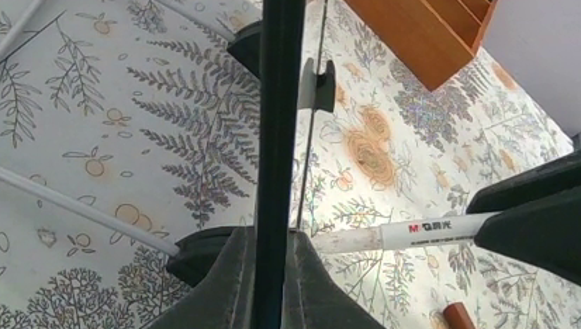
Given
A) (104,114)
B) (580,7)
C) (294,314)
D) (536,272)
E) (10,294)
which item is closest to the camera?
(294,314)

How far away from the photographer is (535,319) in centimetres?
42.9

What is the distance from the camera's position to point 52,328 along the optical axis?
210mm

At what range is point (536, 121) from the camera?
0.710 m

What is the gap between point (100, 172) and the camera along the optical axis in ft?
0.861

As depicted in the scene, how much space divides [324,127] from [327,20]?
0.434 feet

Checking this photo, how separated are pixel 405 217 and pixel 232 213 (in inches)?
5.66

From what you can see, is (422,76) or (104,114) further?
(422,76)

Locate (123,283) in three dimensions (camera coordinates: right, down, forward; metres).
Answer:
(-0.066, 0.047, 0.238)

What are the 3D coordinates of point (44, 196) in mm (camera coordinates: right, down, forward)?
(-96, 12, 234)

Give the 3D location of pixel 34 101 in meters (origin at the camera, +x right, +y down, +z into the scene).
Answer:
(-0.112, -0.027, 0.262)

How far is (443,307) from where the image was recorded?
1.203 feet

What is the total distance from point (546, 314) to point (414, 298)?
0.499ft

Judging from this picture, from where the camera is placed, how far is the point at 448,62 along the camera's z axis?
1.719 ft

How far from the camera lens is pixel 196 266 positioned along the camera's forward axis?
252 millimetres

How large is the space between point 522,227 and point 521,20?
2.020ft

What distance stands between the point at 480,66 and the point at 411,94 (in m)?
0.212

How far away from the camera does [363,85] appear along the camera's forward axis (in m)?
0.471

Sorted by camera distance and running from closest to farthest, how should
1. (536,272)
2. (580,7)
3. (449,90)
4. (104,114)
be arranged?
(104,114) → (536,272) → (449,90) → (580,7)

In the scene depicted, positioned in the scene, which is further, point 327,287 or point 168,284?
point 168,284

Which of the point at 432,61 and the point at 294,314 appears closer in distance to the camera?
the point at 294,314

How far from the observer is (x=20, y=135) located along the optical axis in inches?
9.72

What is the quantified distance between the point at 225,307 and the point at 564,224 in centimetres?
15.9
